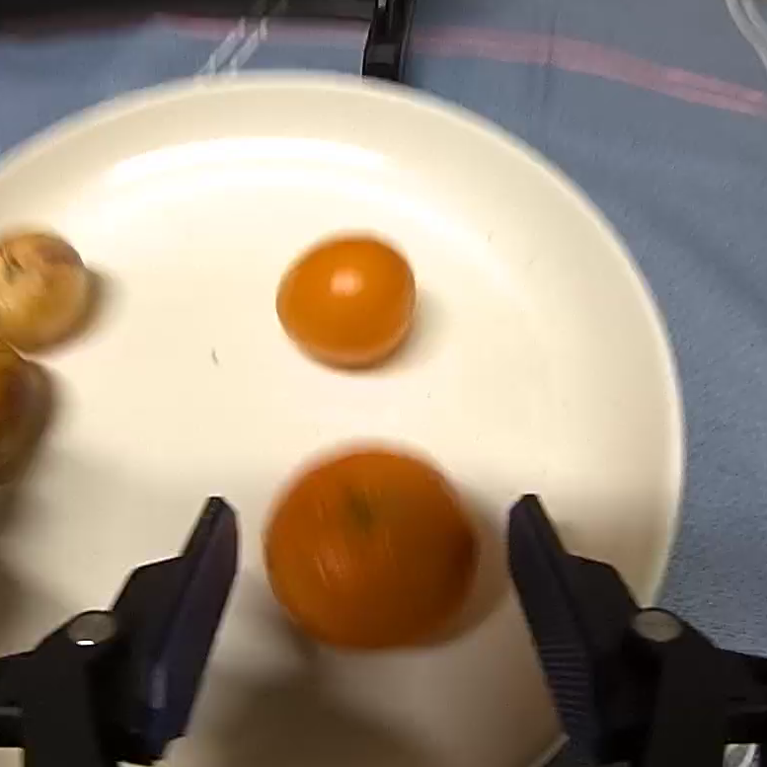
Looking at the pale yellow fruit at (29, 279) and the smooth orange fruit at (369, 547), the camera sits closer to the smooth orange fruit.
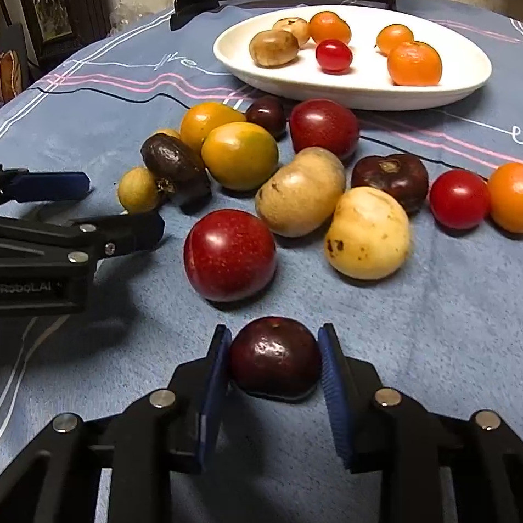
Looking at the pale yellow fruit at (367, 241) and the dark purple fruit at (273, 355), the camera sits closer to the dark purple fruit.
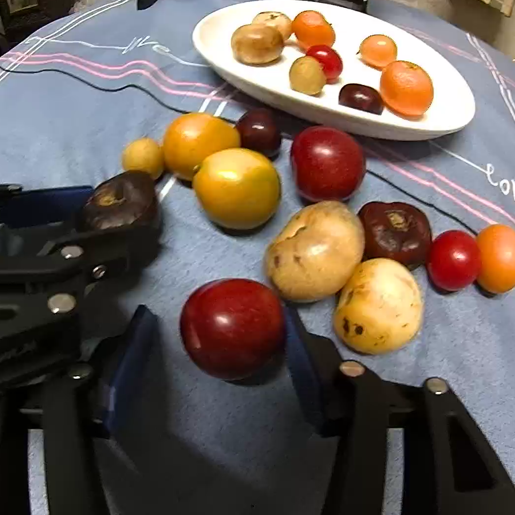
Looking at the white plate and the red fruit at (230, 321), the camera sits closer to the red fruit.
